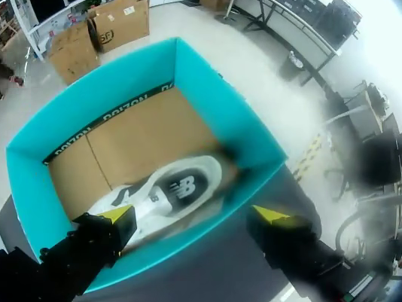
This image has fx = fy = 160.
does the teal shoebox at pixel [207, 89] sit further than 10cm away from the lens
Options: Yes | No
Yes
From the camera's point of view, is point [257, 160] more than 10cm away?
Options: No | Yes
Yes
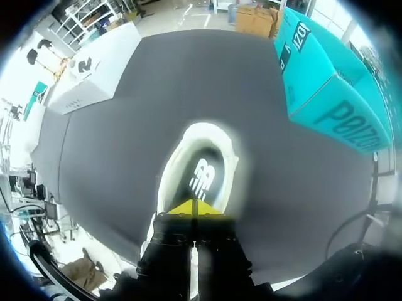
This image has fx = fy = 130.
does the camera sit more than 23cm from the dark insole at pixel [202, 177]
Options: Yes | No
No
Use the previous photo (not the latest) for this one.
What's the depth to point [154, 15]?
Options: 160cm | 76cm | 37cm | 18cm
160cm
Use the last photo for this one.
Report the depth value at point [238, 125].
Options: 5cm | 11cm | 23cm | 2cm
23cm
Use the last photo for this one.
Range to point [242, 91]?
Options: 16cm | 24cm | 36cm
24cm
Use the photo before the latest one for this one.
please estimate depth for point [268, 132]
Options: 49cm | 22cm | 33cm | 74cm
22cm
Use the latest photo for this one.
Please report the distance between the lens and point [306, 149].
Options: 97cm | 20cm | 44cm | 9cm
20cm
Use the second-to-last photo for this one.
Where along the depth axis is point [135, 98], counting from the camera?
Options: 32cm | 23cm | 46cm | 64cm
32cm
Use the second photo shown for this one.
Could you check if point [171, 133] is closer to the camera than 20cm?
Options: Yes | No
No
